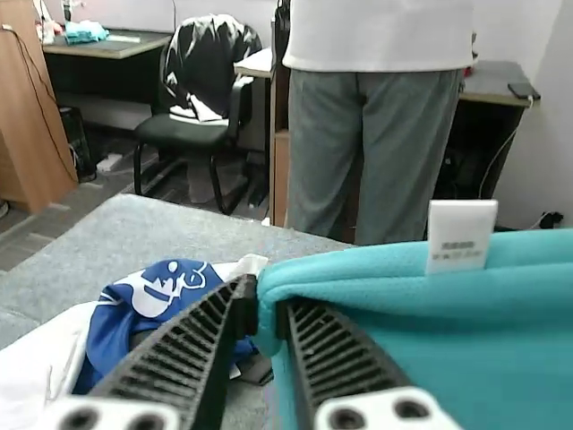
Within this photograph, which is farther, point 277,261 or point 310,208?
point 310,208

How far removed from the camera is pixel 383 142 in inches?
36.66

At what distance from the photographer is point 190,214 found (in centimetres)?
69.2

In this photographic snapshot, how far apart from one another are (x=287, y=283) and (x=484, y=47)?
2062mm

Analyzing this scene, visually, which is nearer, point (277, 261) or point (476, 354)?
point (476, 354)

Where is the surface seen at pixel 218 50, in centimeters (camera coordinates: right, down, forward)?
(-26.3, -73.1, 185.8)

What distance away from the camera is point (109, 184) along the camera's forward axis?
88.03 inches

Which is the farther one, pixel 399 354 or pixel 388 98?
pixel 388 98

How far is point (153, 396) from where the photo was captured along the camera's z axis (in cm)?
8.0

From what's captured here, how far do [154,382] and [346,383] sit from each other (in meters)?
0.039

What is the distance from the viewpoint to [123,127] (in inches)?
100.54

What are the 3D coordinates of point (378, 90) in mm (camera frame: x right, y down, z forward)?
(217, -258, 871)

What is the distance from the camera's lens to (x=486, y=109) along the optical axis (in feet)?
5.511

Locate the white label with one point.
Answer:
(461, 235)

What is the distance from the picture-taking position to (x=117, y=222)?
0.663 metres

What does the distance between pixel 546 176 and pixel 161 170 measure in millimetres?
1864

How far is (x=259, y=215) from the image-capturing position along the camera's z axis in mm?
1936

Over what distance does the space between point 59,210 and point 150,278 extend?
6.110 ft
